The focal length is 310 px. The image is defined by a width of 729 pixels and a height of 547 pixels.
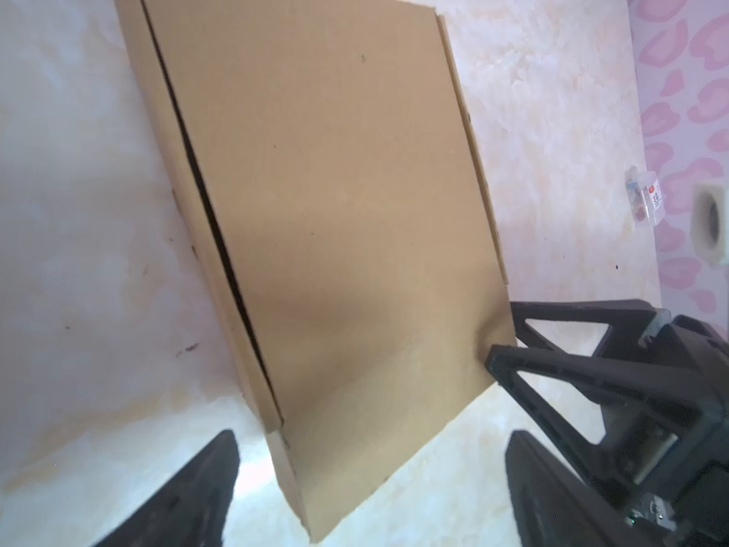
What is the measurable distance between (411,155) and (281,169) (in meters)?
0.067

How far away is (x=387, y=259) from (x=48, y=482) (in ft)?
0.488

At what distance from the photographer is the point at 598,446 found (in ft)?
0.463

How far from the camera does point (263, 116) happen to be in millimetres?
114

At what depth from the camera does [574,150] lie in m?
0.365

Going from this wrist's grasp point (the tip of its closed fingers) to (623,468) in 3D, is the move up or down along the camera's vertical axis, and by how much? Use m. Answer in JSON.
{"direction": "down", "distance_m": 0.027}

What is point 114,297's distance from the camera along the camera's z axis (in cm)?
12.8

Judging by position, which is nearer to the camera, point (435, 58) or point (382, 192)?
point (382, 192)

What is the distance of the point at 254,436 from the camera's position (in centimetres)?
15.2

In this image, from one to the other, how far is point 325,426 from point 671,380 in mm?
139

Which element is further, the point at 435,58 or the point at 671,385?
the point at 435,58

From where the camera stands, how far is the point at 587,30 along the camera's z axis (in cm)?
41.0

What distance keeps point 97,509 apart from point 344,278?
12.6 centimetres

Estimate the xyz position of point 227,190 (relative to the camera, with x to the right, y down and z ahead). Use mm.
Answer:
(-47, -26, 105)

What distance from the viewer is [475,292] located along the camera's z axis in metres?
0.169

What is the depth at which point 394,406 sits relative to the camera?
0.447ft

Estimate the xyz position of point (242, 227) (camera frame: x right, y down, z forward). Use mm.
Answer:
(-42, -15, 107)

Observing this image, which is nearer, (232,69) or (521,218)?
(232,69)

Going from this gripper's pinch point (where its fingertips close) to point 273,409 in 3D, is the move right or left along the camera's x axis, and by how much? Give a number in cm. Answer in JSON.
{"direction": "left", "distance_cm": 3.3}

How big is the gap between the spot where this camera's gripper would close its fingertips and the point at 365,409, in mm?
34

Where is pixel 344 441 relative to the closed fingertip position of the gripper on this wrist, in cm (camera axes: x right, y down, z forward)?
(-0.9, 1.2, 2.8)

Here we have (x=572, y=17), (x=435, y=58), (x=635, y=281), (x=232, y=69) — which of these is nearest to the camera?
(x=232, y=69)

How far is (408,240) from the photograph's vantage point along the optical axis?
0.145 meters

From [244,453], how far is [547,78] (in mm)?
434

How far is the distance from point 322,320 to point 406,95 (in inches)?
4.38

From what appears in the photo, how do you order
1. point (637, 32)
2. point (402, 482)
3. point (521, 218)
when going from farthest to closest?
point (637, 32), point (521, 218), point (402, 482)

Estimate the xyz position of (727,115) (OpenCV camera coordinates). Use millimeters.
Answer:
(568, -231, 466)
